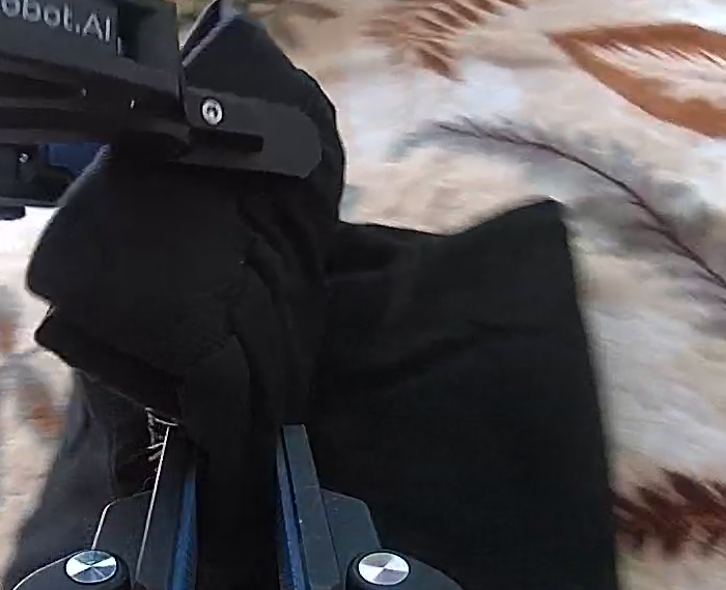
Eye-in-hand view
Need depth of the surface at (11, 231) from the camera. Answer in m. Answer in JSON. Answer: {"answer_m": 0.420}
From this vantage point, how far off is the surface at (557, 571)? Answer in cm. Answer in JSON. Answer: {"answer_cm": 17.4}
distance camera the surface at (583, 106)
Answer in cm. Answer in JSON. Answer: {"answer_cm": 32.6}
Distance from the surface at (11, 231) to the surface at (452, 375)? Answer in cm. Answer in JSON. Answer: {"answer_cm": 36.1}
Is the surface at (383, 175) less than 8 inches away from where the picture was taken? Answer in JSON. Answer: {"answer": false}
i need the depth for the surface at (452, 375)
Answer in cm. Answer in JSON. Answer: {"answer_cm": 21.6}
